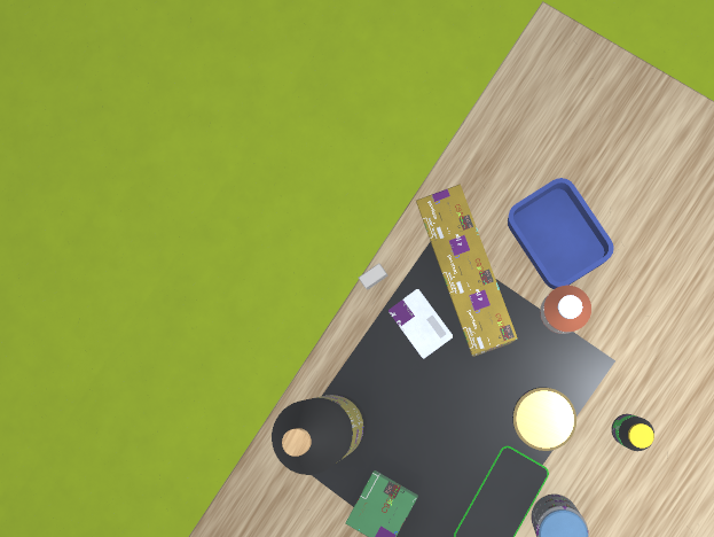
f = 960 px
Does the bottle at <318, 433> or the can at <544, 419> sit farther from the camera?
the can

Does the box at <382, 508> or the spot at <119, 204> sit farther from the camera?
the spot at <119, 204>

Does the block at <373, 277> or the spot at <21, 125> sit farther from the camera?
the spot at <21, 125>

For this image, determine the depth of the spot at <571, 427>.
1.30 metres

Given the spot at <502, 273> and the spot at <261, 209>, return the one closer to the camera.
the spot at <502, 273>

